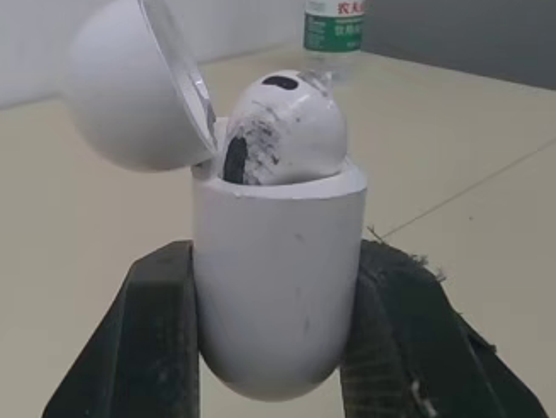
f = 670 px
The surface at [158, 255] lies at a distance from the case at pixel [281, 281] of about 2 centimetres.
Along the camera's viewing axis, the case at pixel [281, 281] is 8 centimetres out.
From the lens, the surface at [177, 349] is about 7 centimetres away.
The z-distance from the camera to the surface at [221, 286] is 8 centimetres.
Going straight from the surface at [340, 303] to the surface at [177, 349] covers 2 centimetres.
Taking depth into account, the surface at [221, 286] and the surface at [89, 386] are 2 centimetres apart.
Of the surface at [533, 148] and the surface at [340, 303], the one nearer the lens is the surface at [340, 303].
Between the surface at [89, 386] and the surface at [550, 143], the one lying at greater depth is the surface at [550, 143].
